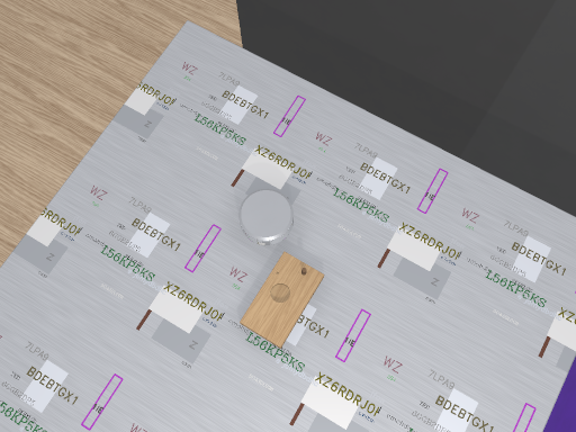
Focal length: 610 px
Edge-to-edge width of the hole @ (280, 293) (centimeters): 3.0 cm
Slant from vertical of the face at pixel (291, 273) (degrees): 90 deg
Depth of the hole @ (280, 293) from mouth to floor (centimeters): 0.7 cm
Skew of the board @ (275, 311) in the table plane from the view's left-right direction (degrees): 59 deg
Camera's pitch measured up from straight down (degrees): 19 deg
